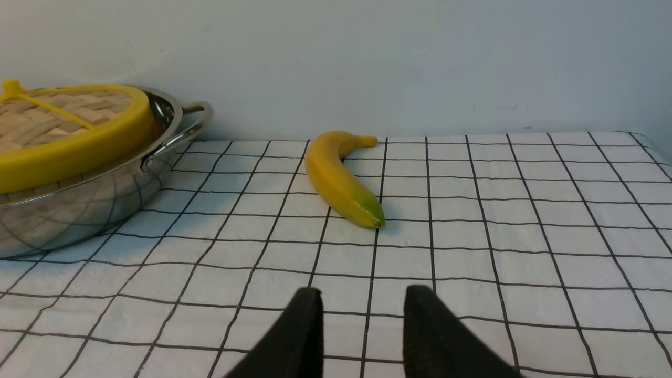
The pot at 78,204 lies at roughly 389 mm from the camera.
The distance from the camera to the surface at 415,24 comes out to 489 mm.
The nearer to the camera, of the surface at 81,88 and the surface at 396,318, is the surface at 396,318.
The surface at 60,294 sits 375 mm from the camera.
